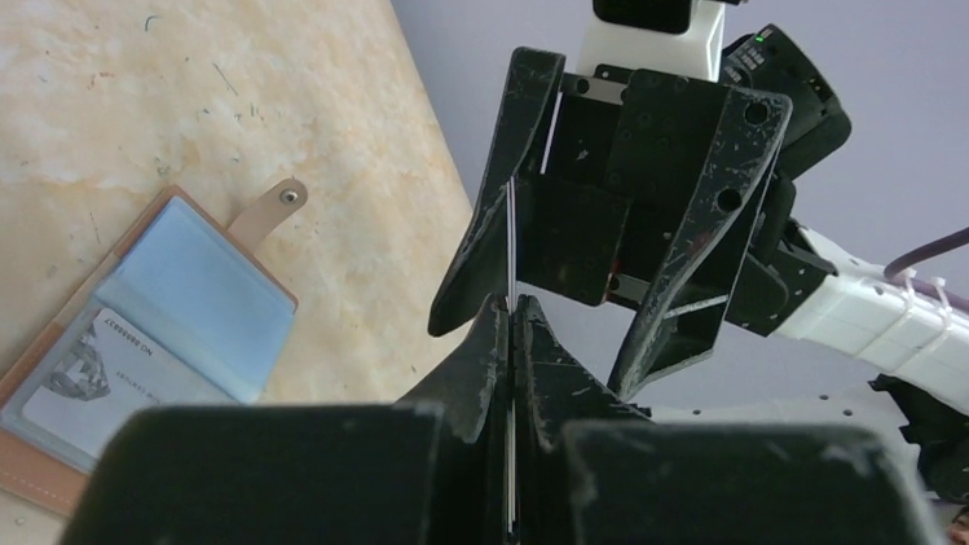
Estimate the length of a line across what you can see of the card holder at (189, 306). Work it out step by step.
Actual span: about 20.0 cm
Opposite edges: (33, 501), (302, 185)
Span in pixels = sqrt((302 - 33)^2 + (501 - 185)^2) = 415 px
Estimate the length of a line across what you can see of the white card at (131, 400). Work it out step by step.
Actual span: about 5.0 cm
Opposite edges: (91, 456), (167, 352)
Span in pixels = sqrt((167 - 91)^2 + (456 - 352)^2) = 129 px
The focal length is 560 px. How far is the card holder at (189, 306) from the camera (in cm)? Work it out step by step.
Distance = focal length * actual span / span in pixels = 560 * 20.0 / 415 = 27.0 cm
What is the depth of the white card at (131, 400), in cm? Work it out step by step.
Distance = focal length * actual span / span in pixels = 560 * 5.0 / 129 = 21.7 cm
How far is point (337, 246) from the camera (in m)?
0.428
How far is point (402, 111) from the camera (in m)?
0.637
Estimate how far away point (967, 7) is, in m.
0.618
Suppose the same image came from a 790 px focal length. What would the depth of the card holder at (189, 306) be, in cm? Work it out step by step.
Distance = focal length * actual span / span in pixels = 790 * 20.0 / 415 = 38.1 cm
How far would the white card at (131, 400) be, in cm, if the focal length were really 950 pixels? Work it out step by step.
Distance = focal length * actual span / span in pixels = 950 * 5.0 / 129 = 36.8 cm
